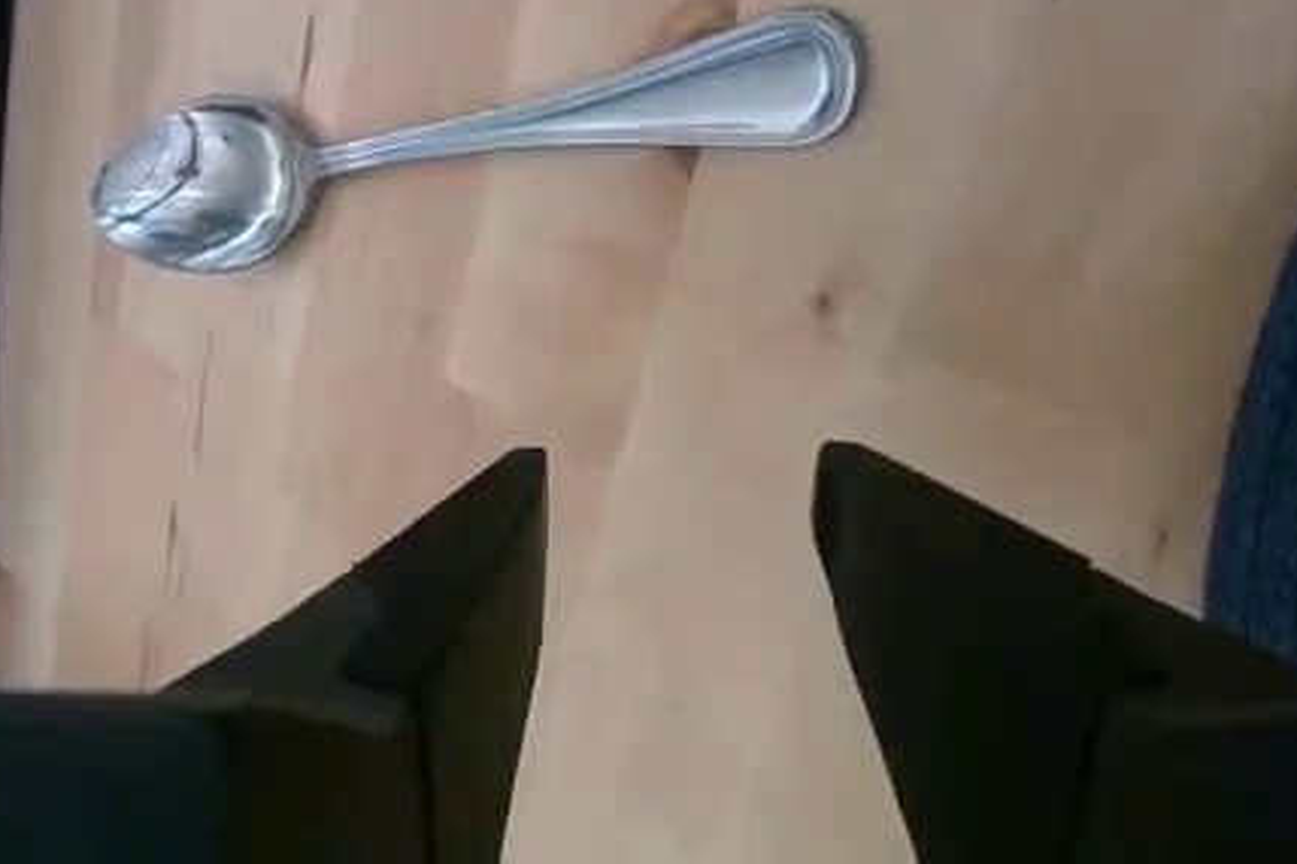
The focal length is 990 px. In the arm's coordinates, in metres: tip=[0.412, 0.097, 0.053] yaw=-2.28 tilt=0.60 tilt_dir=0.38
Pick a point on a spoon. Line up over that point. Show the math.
Spoon: pixel (486, 128)
Spot straight below the gripper: (847, 421)
Offset right in the picture ≈ -0.070 m
Offset up in the picture ≈ 0.051 m
Picture right, in the arm's axes = (cos(yaw), sin(yaw)) = (cos(-2.28), sin(-2.28)) = (-0.651, -0.759)
Picture up, in the arm's axes = (-sin(yaw), cos(yaw)) = (0.759, -0.651)
Move = offset right · picture right + offset up · picture up = -0.070 · (-0.651, -0.759) + 0.051 · (0.759, -0.651) = (0.084, 0.020) m
Target = tip + move = (0.412, 0.097) + (0.084, 0.020) = (0.496, 0.117) m
Distance to move = √(0.084² + 0.020²) = 0.086 m
Lined up to begin with (within 0.02 m)? 0.086 ≥ 0.02, so no
